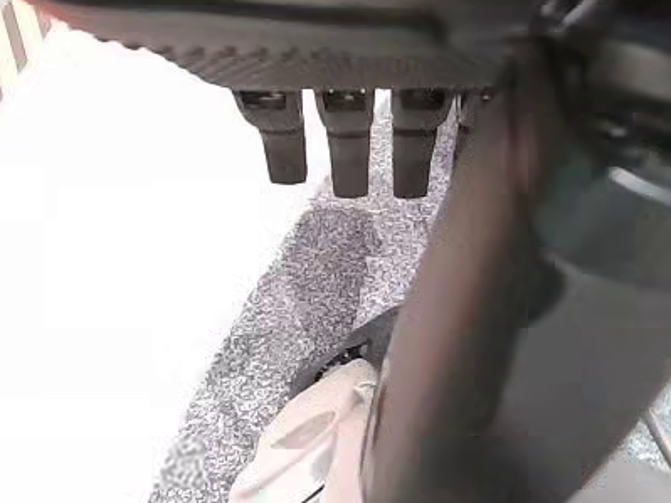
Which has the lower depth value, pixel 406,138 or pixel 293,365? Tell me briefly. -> Pixel 406,138, by the look of it.
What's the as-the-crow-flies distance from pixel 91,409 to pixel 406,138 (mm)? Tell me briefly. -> Around 537 mm.
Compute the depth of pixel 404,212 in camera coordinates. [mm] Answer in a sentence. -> I'd estimate 604 mm.
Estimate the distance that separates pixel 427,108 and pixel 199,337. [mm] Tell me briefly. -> ~501 mm
